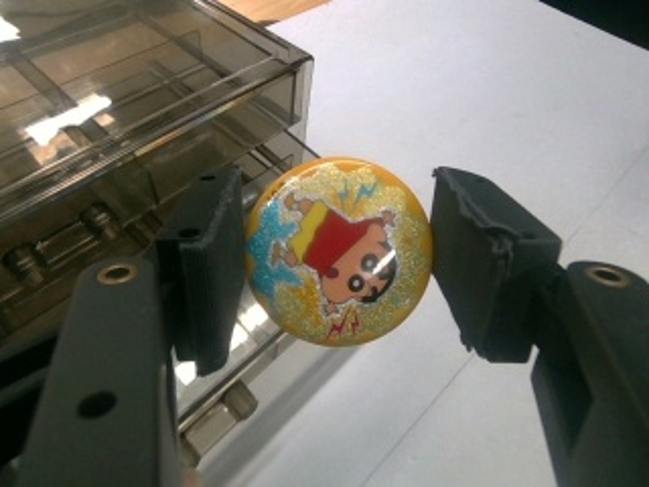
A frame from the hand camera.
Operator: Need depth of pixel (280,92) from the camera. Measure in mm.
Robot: 181 mm.
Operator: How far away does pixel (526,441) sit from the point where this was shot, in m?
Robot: 0.202 m.
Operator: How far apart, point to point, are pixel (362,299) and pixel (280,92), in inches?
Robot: 4.6 in.
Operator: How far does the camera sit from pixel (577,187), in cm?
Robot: 30.8 cm.
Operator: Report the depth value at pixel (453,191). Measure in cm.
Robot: 9.8 cm.
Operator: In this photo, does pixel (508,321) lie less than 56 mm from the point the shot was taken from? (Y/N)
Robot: N.
